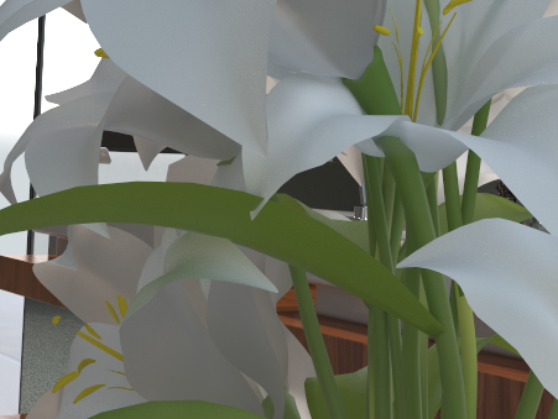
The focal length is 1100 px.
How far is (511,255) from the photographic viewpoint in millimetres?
296

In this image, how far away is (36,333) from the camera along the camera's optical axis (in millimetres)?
2723

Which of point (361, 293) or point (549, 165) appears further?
point (361, 293)

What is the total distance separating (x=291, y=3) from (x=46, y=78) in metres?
6.28

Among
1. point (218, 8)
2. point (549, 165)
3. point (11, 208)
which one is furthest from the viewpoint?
point (549, 165)

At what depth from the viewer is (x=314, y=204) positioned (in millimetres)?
2503

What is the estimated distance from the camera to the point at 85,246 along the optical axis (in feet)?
1.71

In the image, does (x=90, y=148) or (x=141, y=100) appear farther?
(x=141, y=100)

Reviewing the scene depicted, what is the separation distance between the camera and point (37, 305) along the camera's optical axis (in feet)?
8.93

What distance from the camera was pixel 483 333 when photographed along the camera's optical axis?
153 cm

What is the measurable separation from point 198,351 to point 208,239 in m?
0.07

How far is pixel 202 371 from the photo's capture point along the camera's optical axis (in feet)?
1.37

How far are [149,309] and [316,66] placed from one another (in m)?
0.11

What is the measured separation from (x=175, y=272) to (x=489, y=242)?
0.11 m

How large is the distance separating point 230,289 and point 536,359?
0.17 meters

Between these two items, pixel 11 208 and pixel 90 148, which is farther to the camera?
pixel 90 148

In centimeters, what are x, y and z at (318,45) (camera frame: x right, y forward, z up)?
(1, 33, 5)

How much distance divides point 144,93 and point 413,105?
10cm

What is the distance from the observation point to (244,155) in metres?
0.33

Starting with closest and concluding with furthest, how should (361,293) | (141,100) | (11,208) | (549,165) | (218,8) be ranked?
(218,8) < (11,208) < (549,165) < (361,293) < (141,100)

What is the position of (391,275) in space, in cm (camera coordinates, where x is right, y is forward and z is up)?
(4, 37, -2)

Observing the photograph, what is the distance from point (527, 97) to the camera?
36 cm

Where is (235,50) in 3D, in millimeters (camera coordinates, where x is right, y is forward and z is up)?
(-9, 246, 35)
